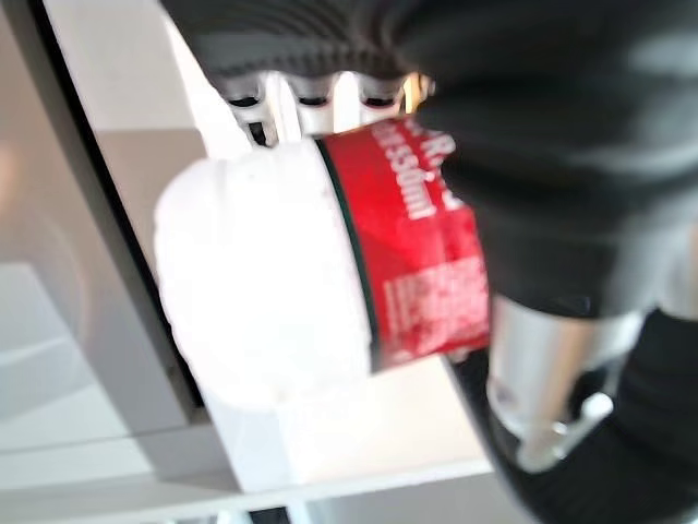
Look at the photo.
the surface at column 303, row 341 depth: 8.1 centimeters.
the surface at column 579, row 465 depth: 10.4 centimeters.
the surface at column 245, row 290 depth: 7.7 centimeters.
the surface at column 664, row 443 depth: 9.4 centimeters.
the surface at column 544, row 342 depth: 6.5 centimeters.
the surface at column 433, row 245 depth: 7.6 centimeters.
